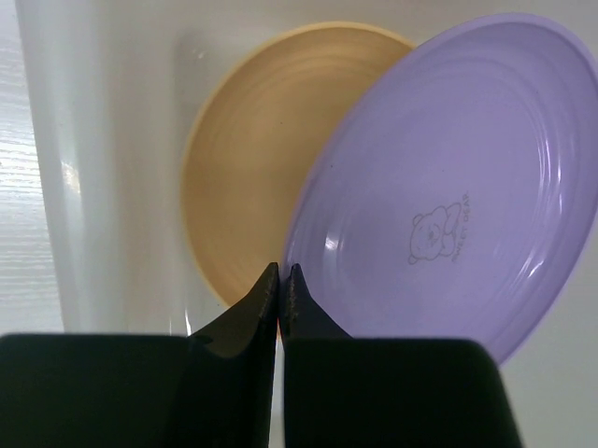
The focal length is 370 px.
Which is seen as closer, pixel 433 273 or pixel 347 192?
pixel 347 192

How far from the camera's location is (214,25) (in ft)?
0.672

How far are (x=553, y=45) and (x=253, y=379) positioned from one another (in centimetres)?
17.5

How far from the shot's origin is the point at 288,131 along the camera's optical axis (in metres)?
0.227

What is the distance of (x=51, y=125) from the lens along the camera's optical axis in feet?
0.645

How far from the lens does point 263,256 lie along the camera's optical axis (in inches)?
9.51

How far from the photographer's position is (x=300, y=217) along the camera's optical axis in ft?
0.462

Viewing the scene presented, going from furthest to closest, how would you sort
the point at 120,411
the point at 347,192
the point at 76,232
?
the point at 76,232 > the point at 347,192 > the point at 120,411

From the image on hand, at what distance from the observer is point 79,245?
0.215 metres

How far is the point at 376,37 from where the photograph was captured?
0.680ft

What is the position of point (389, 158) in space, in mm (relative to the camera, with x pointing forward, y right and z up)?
(152, 37, 29)

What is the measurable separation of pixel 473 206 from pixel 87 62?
0.218m

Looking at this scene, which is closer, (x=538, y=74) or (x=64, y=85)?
(x=538, y=74)

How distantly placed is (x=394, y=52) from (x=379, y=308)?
147 mm

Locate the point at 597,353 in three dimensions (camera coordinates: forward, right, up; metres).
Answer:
(0.404, 0.332, -0.140)

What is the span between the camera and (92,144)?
0.671ft

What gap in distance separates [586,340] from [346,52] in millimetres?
403
